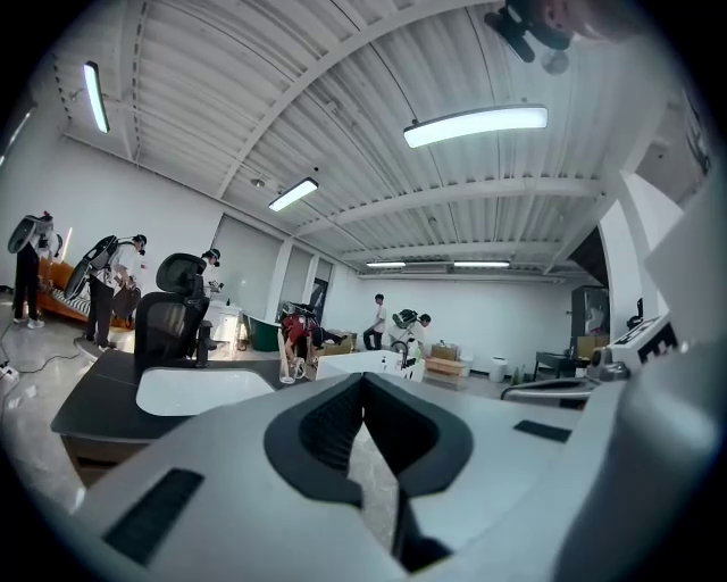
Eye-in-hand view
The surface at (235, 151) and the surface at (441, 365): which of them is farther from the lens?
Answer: The surface at (441, 365).
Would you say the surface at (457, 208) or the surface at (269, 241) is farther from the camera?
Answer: The surface at (269, 241).
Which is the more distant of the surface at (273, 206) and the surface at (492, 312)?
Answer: The surface at (492, 312).
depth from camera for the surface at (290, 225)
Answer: About 389cm.
